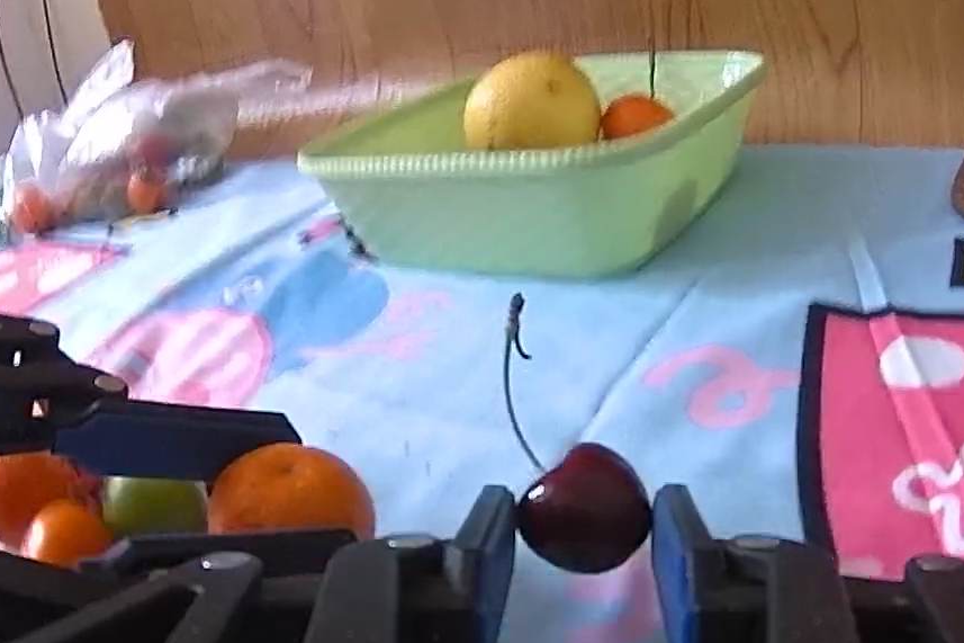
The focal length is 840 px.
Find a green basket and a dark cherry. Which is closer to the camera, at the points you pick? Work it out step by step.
Green basket: at (533, 216), depth ≈ 29.6 cm
Dark cherry: at (584, 509), depth ≈ 13.9 cm
Compare the depths: 13.9 < 29.6
Answer: dark cherry
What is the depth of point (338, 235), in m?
0.40
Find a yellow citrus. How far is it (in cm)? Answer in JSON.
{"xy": [530, 100], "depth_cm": 37.7}
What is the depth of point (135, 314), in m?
0.36
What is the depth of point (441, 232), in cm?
32.5
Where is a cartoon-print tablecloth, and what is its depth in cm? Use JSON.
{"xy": [488, 351], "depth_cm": 27.8}
